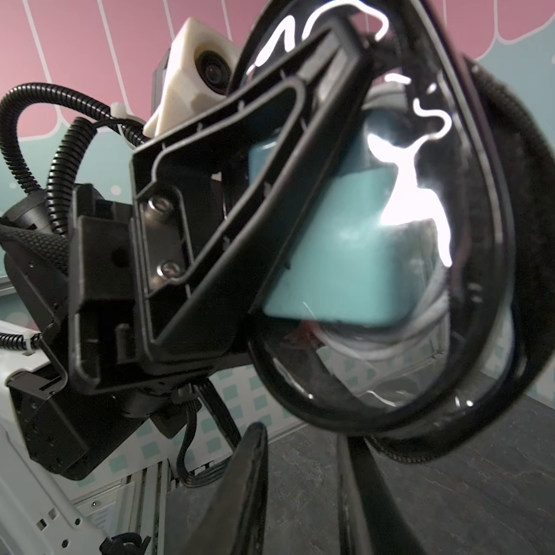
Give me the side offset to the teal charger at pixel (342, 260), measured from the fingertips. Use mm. Right: 9 mm
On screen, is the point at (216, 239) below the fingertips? No
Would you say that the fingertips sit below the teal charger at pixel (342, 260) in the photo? Yes
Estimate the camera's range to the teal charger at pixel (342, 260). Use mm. 71 mm
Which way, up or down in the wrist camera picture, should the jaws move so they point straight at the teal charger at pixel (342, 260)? Up
